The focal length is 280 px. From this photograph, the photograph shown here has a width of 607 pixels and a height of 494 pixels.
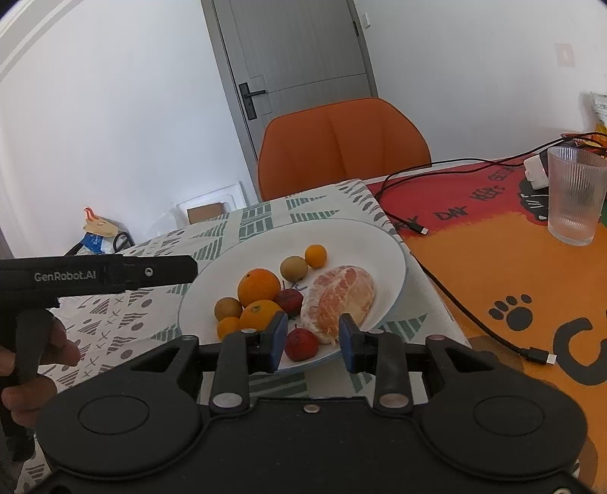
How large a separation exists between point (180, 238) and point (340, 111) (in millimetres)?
571

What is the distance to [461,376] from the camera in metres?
0.06

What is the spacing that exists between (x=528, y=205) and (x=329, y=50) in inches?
61.23

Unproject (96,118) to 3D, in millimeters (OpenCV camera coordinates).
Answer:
(-1455, -894, 1335)

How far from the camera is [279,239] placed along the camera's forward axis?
1.066 feet

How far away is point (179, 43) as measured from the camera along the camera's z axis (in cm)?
122.7

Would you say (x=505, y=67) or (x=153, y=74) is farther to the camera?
(x=153, y=74)

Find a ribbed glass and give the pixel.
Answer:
(575, 197)

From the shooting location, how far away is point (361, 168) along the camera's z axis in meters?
0.78

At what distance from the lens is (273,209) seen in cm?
50.5

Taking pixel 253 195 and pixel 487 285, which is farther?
pixel 253 195

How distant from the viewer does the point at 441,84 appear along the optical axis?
0.84m

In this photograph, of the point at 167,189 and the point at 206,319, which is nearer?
the point at 206,319

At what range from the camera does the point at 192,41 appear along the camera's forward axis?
123.9 centimetres

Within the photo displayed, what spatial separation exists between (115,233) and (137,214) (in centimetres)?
20.8

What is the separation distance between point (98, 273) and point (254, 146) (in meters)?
1.64

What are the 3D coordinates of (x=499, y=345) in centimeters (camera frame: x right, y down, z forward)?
(13.9, 7.0, 16.9)

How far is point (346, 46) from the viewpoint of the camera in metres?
1.37
